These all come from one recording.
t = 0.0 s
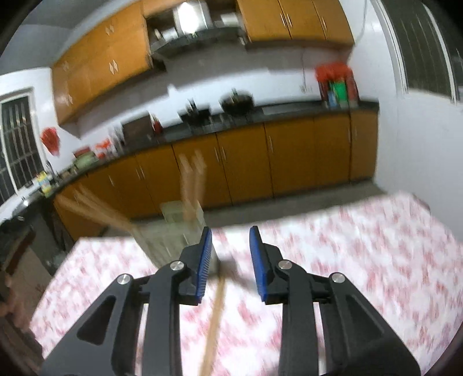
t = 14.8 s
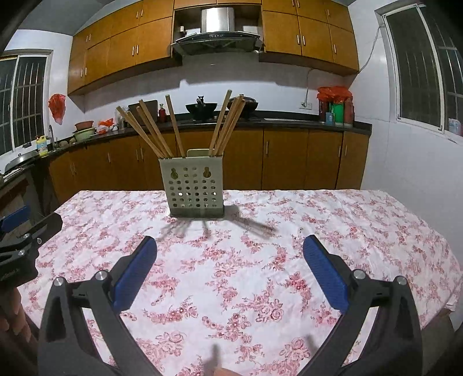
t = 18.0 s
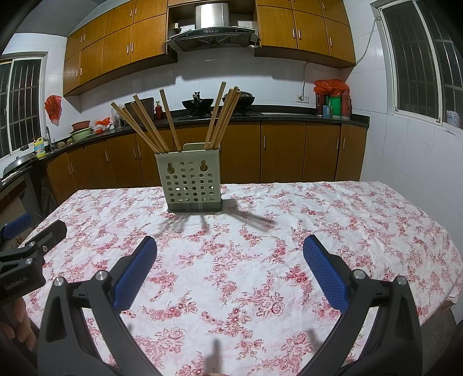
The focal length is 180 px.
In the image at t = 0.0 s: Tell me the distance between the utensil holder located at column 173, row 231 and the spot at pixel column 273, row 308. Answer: 20.9 cm.
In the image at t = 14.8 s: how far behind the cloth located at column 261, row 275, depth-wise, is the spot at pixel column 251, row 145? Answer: 124.0 cm.
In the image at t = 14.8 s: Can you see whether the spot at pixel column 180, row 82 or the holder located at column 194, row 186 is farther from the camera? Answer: The spot at pixel column 180, row 82.
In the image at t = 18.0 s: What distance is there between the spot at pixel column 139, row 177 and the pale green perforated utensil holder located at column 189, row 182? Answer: 150.5 cm.
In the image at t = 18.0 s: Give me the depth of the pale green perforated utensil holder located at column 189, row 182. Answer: 37.0 cm.
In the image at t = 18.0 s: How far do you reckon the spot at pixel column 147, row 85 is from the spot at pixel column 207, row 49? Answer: 82.8 cm.
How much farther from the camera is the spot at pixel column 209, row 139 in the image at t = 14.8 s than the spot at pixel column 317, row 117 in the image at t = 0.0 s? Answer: 24.0 cm.
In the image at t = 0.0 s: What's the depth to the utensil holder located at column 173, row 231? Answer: 26.3 cm.
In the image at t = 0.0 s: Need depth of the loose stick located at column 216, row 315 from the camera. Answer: 24.8 cm.
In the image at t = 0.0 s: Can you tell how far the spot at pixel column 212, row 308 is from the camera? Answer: 26.3 cm.
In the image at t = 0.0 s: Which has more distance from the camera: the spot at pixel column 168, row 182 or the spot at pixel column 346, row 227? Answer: The spot at pixel column 168, row 182.
